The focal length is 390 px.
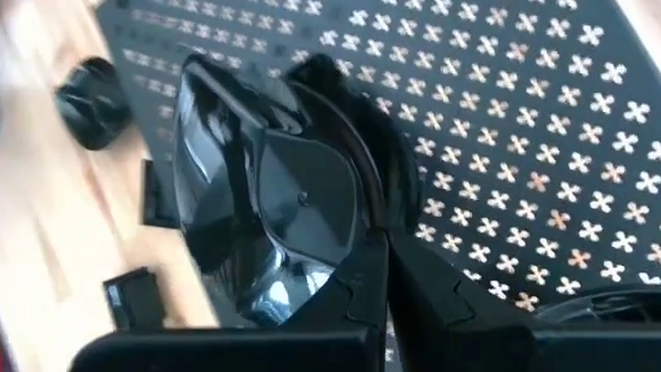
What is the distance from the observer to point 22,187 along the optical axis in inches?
18.36

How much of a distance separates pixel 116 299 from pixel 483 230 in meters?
0.379

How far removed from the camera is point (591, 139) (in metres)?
0.134

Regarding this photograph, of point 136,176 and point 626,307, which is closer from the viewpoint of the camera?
point 626,307

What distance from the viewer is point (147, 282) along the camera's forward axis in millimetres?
391

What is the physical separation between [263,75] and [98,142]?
0.280 metres

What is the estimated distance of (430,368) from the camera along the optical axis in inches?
2.57

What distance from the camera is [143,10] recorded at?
212mm

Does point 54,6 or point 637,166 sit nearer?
point 637,166

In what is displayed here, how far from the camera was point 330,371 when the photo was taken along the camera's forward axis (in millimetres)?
36

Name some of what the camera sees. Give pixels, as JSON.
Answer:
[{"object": "glossy black mini plate", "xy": [276, 204]}]

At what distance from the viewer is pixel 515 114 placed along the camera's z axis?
0.144m

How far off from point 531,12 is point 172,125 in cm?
17.4

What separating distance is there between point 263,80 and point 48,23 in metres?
0.398

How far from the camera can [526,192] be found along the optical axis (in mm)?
144

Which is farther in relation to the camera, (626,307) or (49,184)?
(49,184)

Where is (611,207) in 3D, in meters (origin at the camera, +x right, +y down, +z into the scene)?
(0.101, 0.008, 0.133)

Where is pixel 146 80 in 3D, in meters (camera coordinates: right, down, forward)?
(-0.099, -0.057, 0.213)
